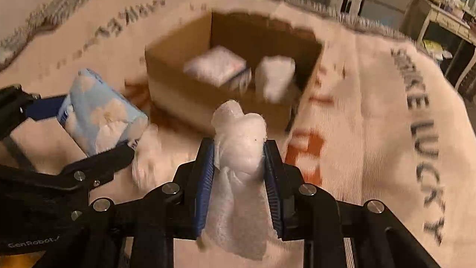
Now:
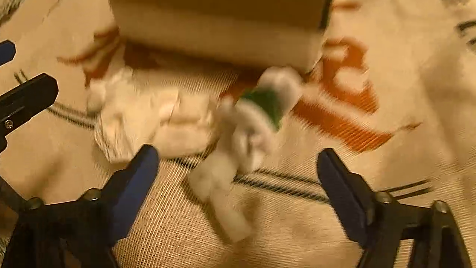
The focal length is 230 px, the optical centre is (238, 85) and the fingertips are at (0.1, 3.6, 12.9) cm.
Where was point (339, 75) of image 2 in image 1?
[298, 160]
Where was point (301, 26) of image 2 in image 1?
[273, 127]
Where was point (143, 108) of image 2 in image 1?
[166, 163]
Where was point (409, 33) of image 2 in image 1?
[367, 130]
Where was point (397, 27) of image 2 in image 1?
[359, 124]
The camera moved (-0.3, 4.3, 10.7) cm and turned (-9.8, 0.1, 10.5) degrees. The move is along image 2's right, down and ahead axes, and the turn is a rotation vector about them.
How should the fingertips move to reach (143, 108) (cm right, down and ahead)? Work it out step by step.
Match in image 1: (166, 163)
Lens distortion: small
Without the rotation = (166, 163) rotated by (9.8, -0.1, -10.5) degrees = (180, 132)
Disparity in x = 180 - 143 = 37 px
Pixels from centre = 180 - 238 = -58 px
Depth = (focal length × move right - pixels from centre × move ahead) / disparity = (230 × (-0.3) - (-58) × 10.7) / 37 = (-69 - (-620.6)) / 37 = 551.6 / 37 = 14.9 cm
Right of the camera ≈ -6.5 cm
Down from the camera ≈ 1.6 cm
From the fingertips = (right, down, depth) - fingertips = (-6.5, 1.6, 14.9) - (0.1, 3.6, 12.9) = (-6.6, -2.0, 2.0) cm
Would closing now pinch that exact spot? no
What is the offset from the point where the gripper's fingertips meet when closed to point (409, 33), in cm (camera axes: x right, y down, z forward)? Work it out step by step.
Match in image 1: (367, 130)
Lens distortion: too large to triangulate
Depth by eye ≈ 22.9 cm
Right of the camera ≈ 22.0 cm
Down from the camera ≈ -6.7 cm
From the fingertips = (right, down, depth) - fingertips = (22.0, -6.7, 22.9) - (0.1, 3.6, 12.9) = (21.9, -10.3, 10.0) cm
Would closing now pinch that exact spot? no
